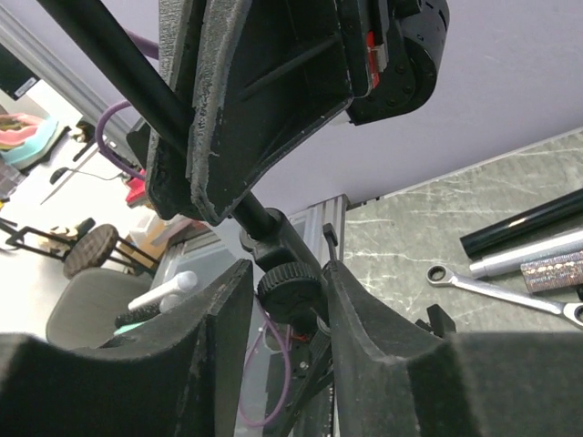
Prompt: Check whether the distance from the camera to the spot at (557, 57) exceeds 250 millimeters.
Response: Yes.

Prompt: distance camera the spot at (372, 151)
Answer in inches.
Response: Somewhere near 30.6 inches.

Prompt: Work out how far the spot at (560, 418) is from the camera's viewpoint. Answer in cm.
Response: It's 2.9 centimeters away.

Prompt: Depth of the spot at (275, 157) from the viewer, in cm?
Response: Close to 12.8 centimeters.

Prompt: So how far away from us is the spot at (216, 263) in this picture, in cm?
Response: Approximately 99.9 centimeters.

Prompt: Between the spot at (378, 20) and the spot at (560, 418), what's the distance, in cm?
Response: approx 14.4 centimeters

